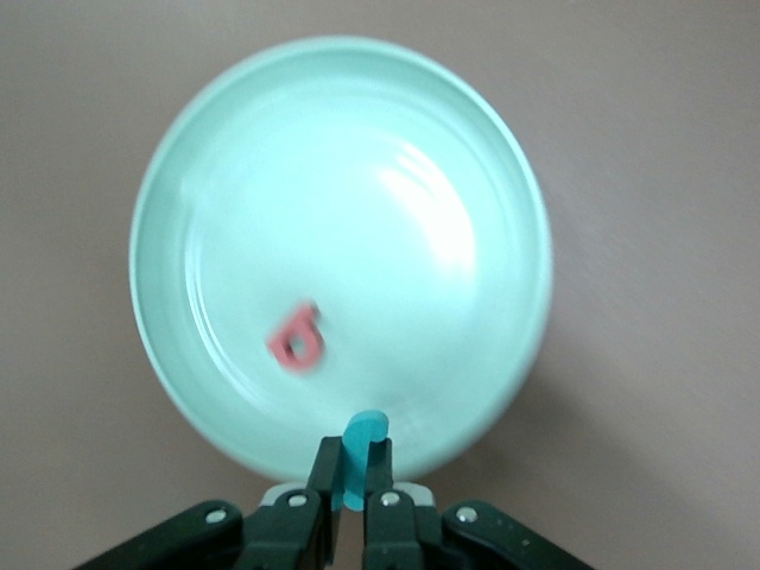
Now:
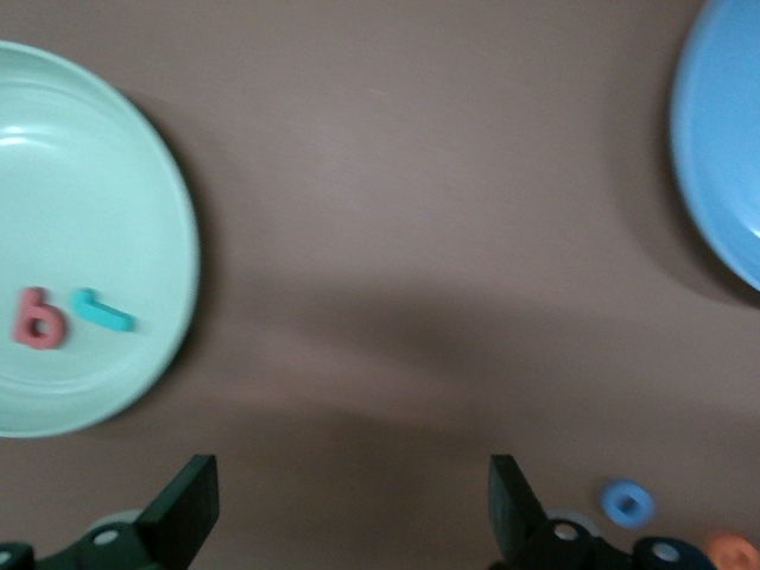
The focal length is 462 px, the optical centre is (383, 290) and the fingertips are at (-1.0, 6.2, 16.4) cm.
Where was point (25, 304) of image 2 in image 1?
[297, 316]
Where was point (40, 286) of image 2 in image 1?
[318, 305]
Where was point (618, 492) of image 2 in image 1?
out of view
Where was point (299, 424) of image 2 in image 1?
out of view
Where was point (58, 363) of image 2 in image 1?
[292, 392]
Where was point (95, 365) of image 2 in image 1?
[320, 410]
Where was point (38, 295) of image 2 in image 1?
[312, 313]
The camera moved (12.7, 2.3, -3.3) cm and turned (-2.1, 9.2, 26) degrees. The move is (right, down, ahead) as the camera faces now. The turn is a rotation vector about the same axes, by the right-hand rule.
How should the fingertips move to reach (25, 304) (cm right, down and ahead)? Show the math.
Same point in image 1: (297, 316)
Lens distortion: small
Corrected for the turn = (297, 316) rotated by (2.1, -9.2, -26) degrees = (238, 354)
Parallax in x = 238 - 25 = 213 px
Pixels from centre = 238 - 383 = -145 px
Depth = (focal length * move right - pixels from centre * move ahead) / parallax = (462 * 12.7 - (-145) * (-3.3)) / 213 = (5867.4 - 478.5) / 213 = 5388.9 / 213 = 25.3 cm
Right of the camera: about -19.9 cm
Down from the camera: about 0.8 cm
From the fingertips = (right, down, depth) - fingertips = (-19.9, 0.8, 25.3) - (-1.0, 6.2, 16.4) = (-18.9, -5.4, 8.9) cm
Would the fingertips close on that exact spot? no
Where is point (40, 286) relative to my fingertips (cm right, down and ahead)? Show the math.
Same point in image 1: (318, 305)
Lens distortion: small
Corrected for the turn = (318, 305) rotated by (2.1, -9.2, -26) degrees = (253, 334)
Parallax in x = 253 - 40 = 213 px
Pixels from centre = 253 - 383 = -130 px
Depth = (focal length * move right - pixels from centre * move ahead) / parallax = (462 * 12.7 - (-130) * (-3.3)) / 213 = (5867.4 - 429) / 213 = 5438.4 / 213 = 25.5 cm
Right of the camera: about -19.2 cm
Down from the camera: about -0.2 cm
From the fingertips = (right, down, depth) - fingertips = (-19.2, -0.2, 25.5) - (-1.0, 6.2, 16.4) = (-18.2, -6.4, 9.1) cm
Would the fingertips close on that exact spot? no
